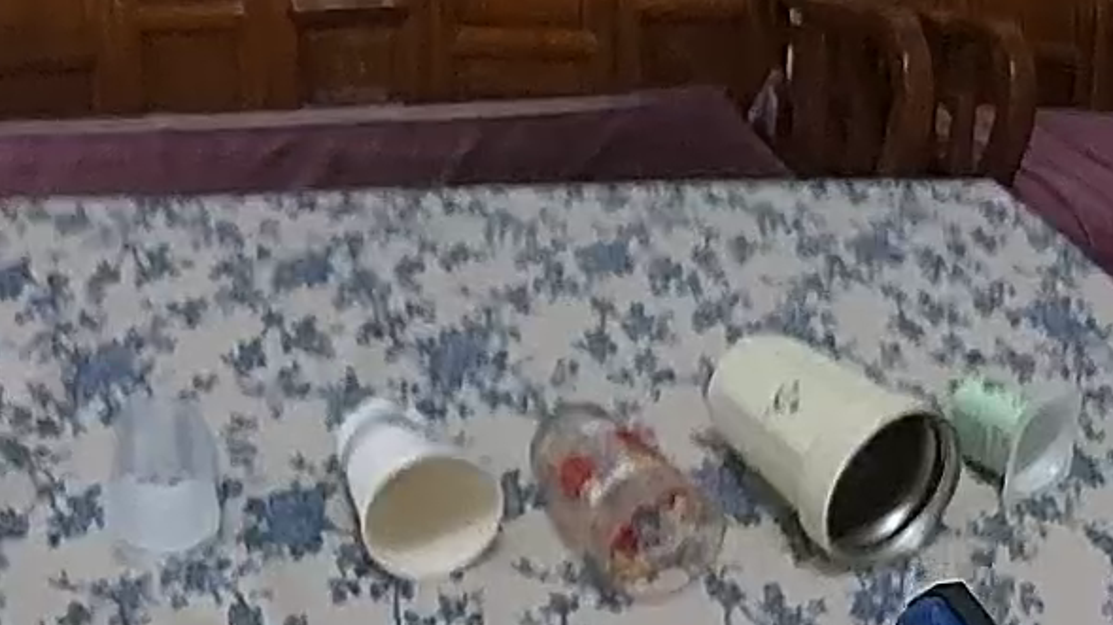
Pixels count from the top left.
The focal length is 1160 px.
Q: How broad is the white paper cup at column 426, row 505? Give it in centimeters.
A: 6.4 centimeters
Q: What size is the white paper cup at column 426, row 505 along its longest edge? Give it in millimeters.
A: 92 millimeters
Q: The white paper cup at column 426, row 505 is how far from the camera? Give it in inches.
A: 22.0 inches
